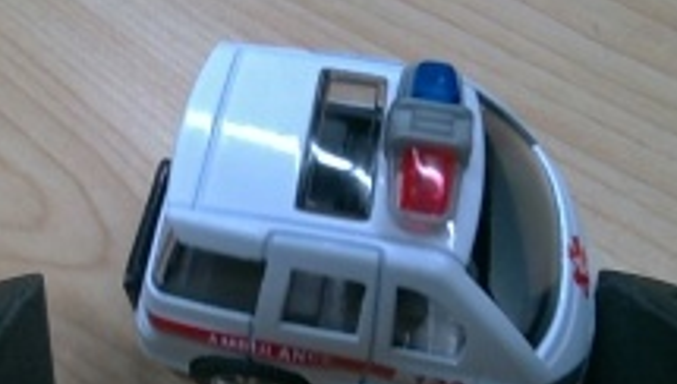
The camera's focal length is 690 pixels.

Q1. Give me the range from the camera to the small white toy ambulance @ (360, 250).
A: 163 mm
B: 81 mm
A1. B

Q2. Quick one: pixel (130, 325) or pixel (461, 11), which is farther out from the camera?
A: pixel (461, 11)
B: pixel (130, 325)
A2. A

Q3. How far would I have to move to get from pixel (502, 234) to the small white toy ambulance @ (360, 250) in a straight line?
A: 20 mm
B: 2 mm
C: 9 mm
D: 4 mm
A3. A

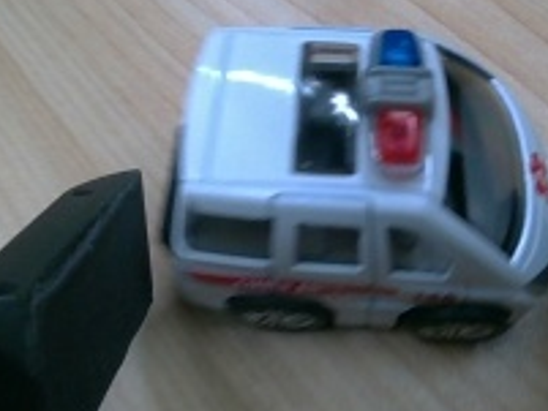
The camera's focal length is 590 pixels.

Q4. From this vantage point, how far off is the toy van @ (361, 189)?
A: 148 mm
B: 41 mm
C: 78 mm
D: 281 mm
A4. C

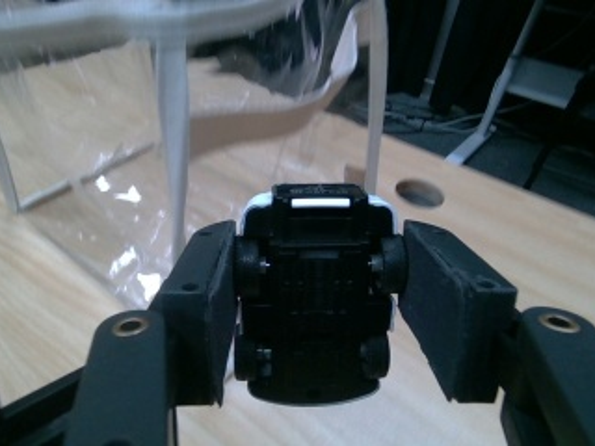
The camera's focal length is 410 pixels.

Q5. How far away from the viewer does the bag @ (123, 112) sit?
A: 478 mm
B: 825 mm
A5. A

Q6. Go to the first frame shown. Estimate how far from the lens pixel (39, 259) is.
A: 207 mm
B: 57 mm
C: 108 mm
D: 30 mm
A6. C

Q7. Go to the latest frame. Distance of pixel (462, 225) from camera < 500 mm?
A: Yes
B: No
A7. A

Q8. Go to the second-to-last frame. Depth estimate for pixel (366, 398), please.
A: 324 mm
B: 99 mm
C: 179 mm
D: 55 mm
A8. B

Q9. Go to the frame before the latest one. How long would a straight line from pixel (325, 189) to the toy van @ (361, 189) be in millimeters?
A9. 6 mm

